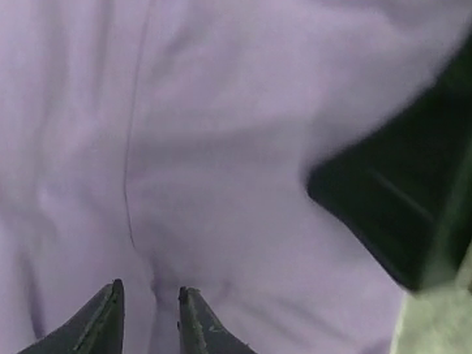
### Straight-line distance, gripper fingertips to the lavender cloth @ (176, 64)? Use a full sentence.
Measured at the fingertips, my distance to the lavender cloth @ (176, 64) is 0.11 m.

